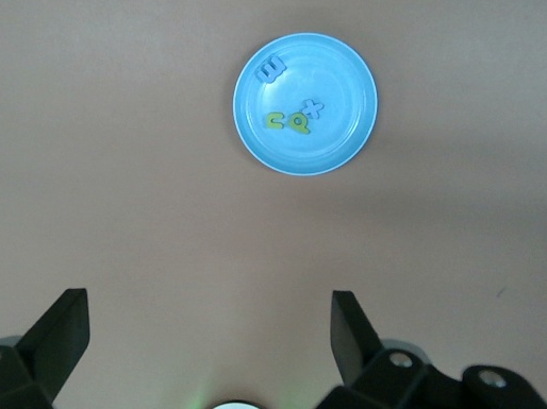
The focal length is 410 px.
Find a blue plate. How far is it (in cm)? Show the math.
Position in the image: (344, 85)
Edge pixels: (233, 104), (377, 104)
Apparent size = 377 - 233 = 144 px
Physical size ≈ 20.0 cm
Depth = focal length · physical size / apparent size = 410 · 20.0 / 144 = 56.9 cm
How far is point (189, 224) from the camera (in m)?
0.652
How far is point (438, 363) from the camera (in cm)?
65.7
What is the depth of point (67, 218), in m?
0.669
